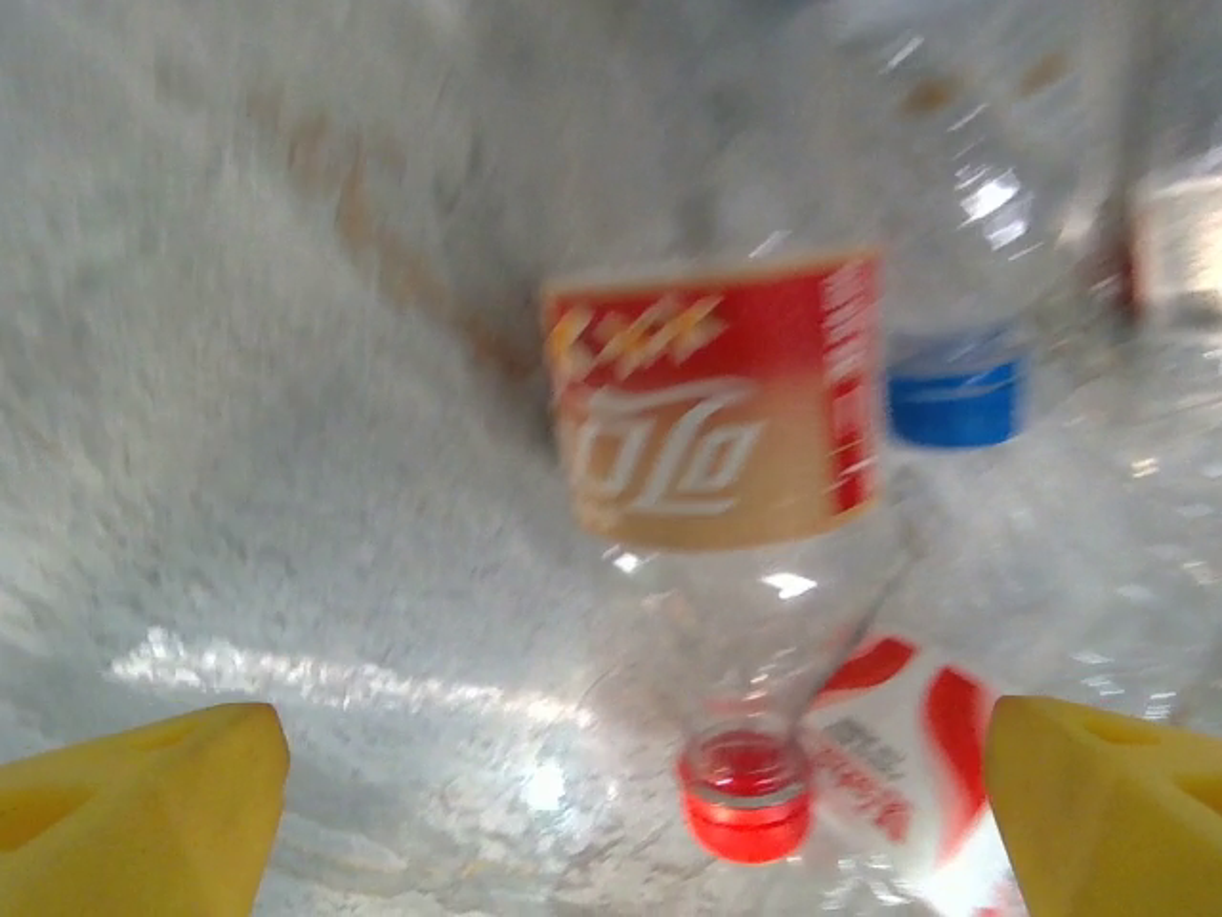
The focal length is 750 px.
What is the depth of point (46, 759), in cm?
7.5
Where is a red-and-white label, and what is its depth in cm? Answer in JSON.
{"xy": [715, 392], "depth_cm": 11.8}
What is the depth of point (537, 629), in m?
0.174
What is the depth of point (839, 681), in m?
0.201
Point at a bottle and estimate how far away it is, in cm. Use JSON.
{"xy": [711, 323], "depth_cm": 11.5}
